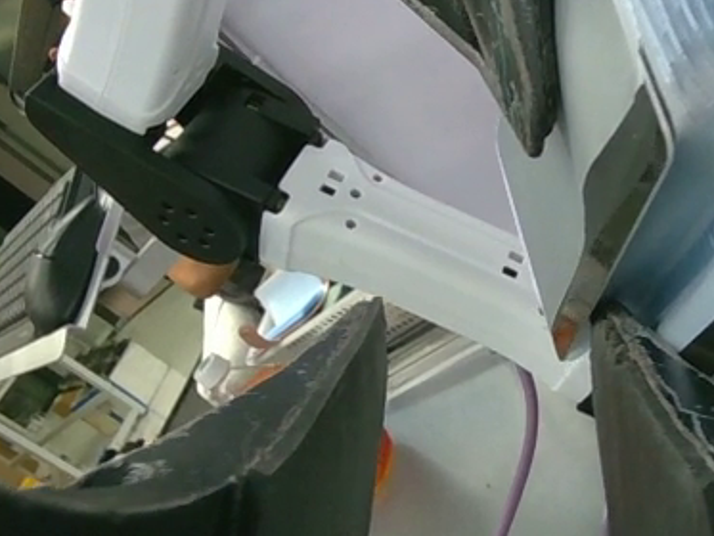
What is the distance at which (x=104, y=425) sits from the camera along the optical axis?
4.849 meters

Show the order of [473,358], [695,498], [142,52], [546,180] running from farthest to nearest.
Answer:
1. [473,358]
2. [142,52]
3. [546,180]
4. [695,498]

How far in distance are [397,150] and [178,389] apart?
4108 mm

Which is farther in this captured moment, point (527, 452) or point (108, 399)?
point (108, 399)

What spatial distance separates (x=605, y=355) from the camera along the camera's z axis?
11.4 centimetres

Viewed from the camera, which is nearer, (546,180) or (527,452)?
(546,180)

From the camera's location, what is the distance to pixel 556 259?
14.0 cm

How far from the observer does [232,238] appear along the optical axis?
0.438 m

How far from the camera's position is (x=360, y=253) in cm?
43.4

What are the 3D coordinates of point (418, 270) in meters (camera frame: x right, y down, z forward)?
(0.033, 0.001, 0.431)

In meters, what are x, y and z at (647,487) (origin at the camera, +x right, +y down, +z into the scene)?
(0.030, 0.023, 0.083)

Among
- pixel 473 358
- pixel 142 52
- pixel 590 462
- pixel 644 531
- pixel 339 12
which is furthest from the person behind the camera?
pixel 473 358

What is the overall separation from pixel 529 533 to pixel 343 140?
39.4 cm

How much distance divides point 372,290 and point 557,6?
33.9cm

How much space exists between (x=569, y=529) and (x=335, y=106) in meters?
0.423

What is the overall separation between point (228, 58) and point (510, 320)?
207mm

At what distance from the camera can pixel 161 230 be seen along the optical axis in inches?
17.81

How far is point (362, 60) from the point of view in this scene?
2.413 feet

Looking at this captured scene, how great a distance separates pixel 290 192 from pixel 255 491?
370 mm

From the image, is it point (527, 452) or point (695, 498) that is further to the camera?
point (527, 452)

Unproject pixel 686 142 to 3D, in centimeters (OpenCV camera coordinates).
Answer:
(3.7, -1.4, 8.9)

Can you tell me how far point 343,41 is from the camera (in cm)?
72.7

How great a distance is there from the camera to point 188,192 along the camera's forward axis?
42.5 cm
